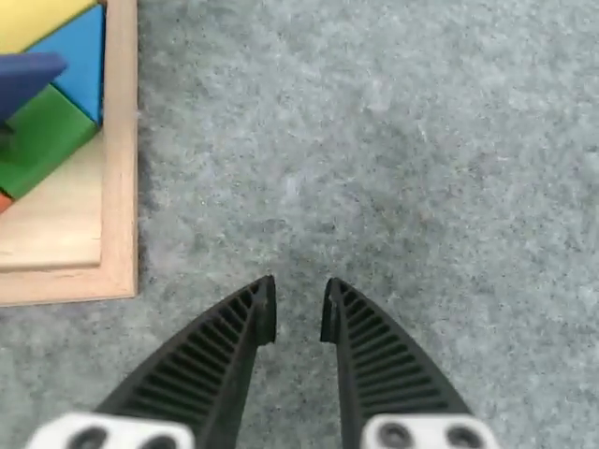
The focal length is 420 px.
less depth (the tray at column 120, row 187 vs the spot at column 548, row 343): The tray at column 120, row 187.
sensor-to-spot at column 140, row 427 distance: 73 millimeters.
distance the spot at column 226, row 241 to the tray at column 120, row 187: 41 millimeters.
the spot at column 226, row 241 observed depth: 157 millimeters.
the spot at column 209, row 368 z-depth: 94 millimeters.
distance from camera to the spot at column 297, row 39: 184 millimeters.
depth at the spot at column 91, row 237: 145 millimeters.
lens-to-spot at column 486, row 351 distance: 167 millimeters.
